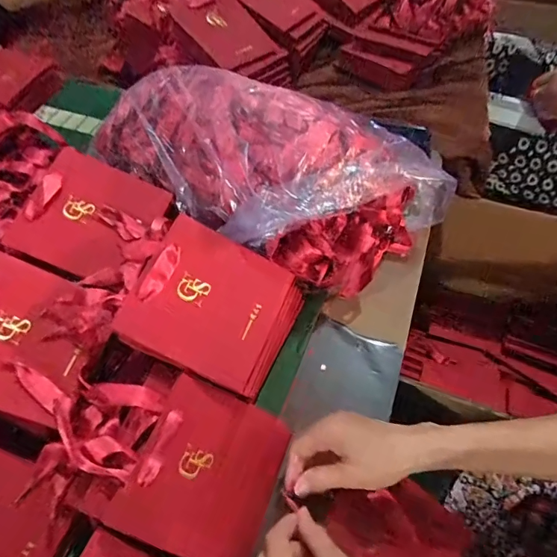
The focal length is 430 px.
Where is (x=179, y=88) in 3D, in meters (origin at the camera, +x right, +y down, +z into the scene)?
(-0.125, -0.239, 0.542)

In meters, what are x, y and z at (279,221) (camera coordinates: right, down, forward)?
(0.001, -0.057, 0.432)

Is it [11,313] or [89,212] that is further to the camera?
[89,212]

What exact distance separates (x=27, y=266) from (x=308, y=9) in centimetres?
66.1

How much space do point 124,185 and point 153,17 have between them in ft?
1.124

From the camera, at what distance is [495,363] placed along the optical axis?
2.579ft

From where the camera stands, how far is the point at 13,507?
376 millimetres

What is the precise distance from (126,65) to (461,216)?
2.248 feet

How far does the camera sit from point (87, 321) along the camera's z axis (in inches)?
15.82

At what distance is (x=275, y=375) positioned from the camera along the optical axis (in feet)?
1.598

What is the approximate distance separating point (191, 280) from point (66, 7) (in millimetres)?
911

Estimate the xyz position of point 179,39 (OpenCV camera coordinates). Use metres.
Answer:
(-0.156, -0.376, 0.679)

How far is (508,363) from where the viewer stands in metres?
0.790

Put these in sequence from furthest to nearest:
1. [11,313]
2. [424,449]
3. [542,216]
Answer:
[542,216] > [11,313] > [424,449]

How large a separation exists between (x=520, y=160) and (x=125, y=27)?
2.437ft

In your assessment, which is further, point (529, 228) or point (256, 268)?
point (529, 228)

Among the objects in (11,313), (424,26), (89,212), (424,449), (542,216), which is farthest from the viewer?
(424,26)

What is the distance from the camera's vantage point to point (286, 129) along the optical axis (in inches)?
19.56

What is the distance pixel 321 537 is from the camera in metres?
0.361

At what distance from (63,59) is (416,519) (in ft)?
3.302

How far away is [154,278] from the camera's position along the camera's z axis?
0.424 m

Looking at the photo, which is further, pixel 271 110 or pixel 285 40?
pixel 285 40

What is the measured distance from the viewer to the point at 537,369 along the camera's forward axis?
2.538 ft
